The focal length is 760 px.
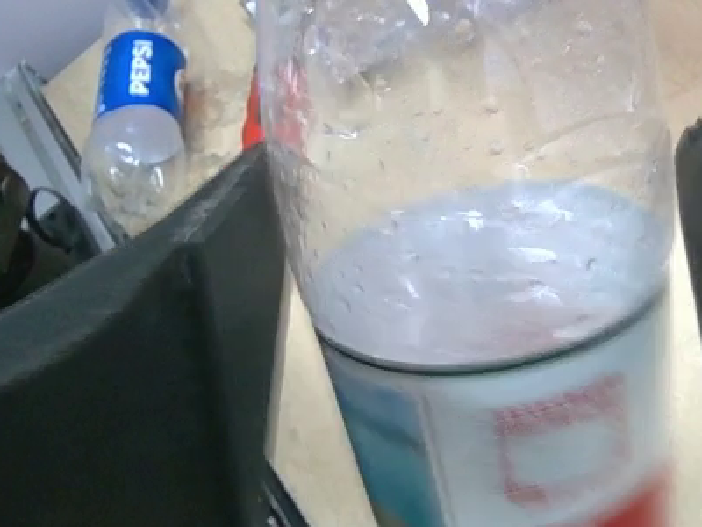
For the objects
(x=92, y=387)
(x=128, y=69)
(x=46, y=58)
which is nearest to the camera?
(x=92, y=387)

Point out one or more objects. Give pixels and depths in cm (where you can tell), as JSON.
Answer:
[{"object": "pepsi bottle", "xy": [136, 85], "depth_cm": 53.5}, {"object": "clear red-labelled bottle", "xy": [490, 295]}]

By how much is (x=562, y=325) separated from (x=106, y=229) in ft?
1.63

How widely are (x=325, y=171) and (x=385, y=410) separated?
37 millimetres

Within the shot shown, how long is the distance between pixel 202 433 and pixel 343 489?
0.30m

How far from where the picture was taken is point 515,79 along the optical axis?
0.11 meters

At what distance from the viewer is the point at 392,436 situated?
0.12m

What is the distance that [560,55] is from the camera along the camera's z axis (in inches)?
4.20

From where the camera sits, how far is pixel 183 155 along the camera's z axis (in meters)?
0.53

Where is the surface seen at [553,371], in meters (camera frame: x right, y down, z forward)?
(0.029, 0.015, 0.105)

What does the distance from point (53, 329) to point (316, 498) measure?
0.32 metres

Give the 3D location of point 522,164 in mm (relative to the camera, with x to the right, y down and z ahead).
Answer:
(25, -14, 107)

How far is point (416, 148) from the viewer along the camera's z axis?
0.11 m

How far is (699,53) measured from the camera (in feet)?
1.45

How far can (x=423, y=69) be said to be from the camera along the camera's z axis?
10.8 centimetres

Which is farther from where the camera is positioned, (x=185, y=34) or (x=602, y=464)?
(x=185, y=34)

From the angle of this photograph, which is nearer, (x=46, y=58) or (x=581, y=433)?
(x=581, y=433)

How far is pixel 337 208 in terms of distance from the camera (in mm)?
116
